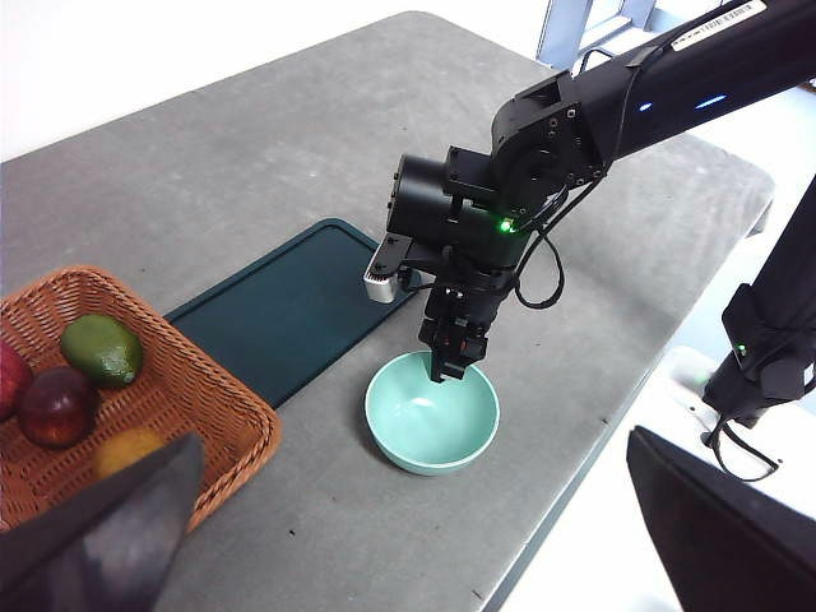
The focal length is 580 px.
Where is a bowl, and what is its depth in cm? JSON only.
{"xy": [432, 413], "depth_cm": 56.3}
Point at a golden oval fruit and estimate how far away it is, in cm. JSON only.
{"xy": [102, 351], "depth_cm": 50.7}
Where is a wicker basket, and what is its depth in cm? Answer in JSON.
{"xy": [218, 397], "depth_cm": 50.3}
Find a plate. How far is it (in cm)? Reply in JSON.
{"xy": [295, 307], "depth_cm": 64.2}
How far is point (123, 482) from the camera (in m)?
0.098
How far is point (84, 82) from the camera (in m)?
0.778
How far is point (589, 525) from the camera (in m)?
0.523
